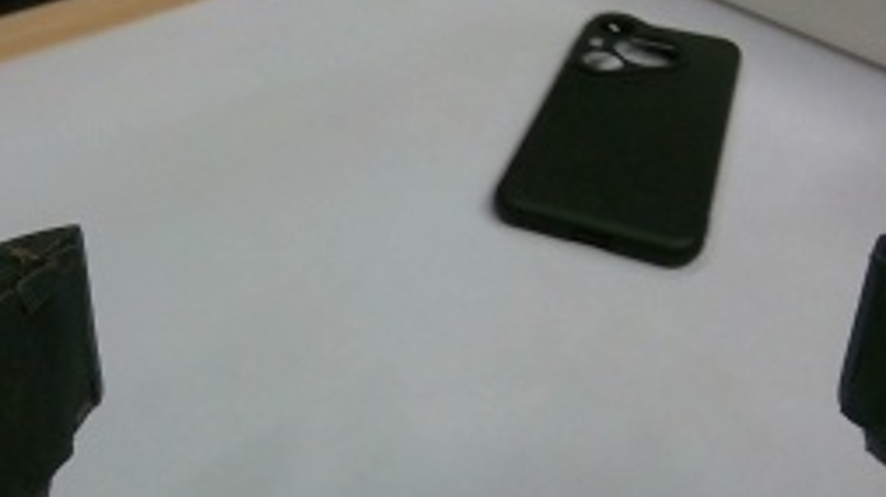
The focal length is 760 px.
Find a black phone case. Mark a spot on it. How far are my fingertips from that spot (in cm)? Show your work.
Where the fingertips would meet: at (463, 282), depth ≈ 11.4 cm
Black phone case: at (614, 169), depth ≈ 29.6 cm
Forward = object depth - fingertip depth = 29.6 - 11.4 = 18.2 cm
Right of the fingertips ≈ 7.4 cm
Down from the fingertips ≈ -3.2 cm
Straight-line distance = sqrt(forward^2 + right^2 + down^2) = sqrt(18.2^2 + 7.4^2 + (-3.2)^2) = 19.9 cm
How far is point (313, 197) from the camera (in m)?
0.30
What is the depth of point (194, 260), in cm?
27.4
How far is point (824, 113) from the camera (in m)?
0.34
